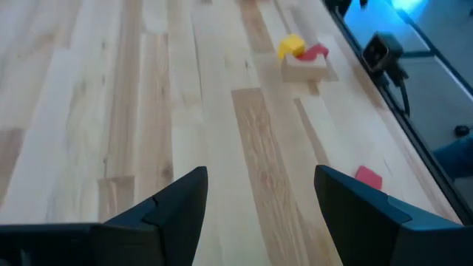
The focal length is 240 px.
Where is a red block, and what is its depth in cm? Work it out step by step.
Location: (366, 176)
Edges: (358, 171), (381, 183)
Apparent span = sqrt((381 - 358)^2 + (183 - 171)^2) = 26 px
Real span ≈ 3.0 cm
Distance = focal length * real span / apparent span = 240 * 3.0 / 26 = 27.7 cm
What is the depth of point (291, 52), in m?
0.37
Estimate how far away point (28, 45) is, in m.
0.37
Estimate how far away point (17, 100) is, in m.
0.32
